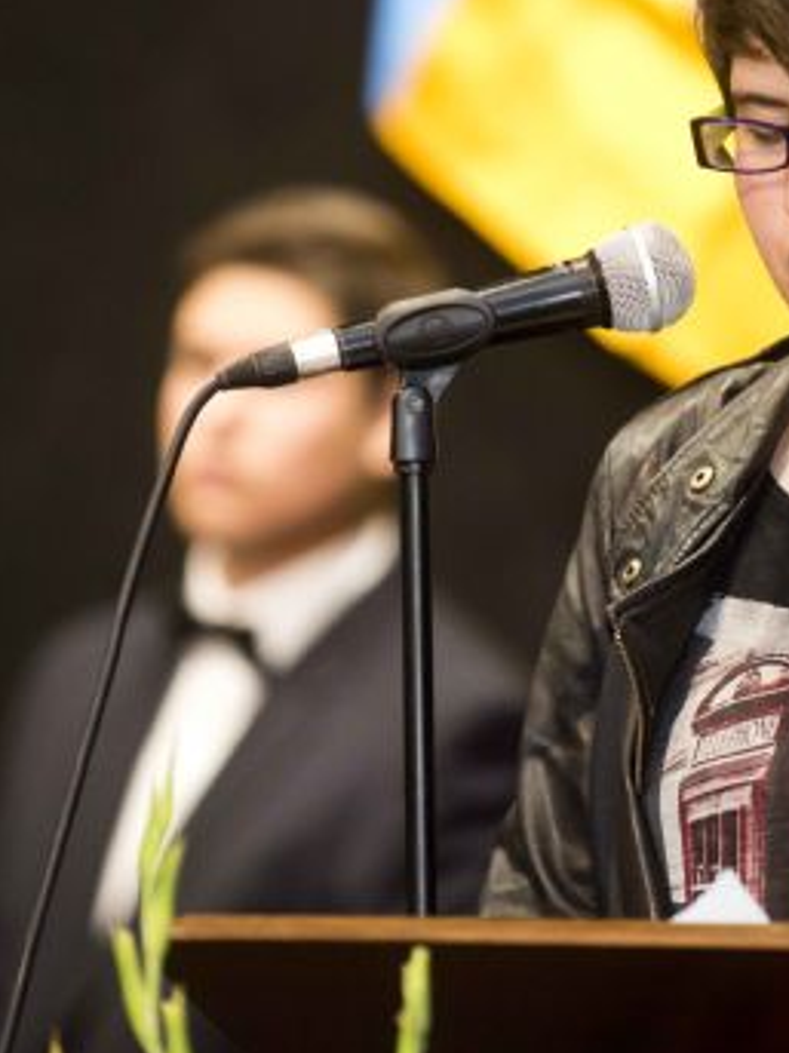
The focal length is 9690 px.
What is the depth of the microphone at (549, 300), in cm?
382.8
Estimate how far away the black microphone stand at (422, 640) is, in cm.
381.7
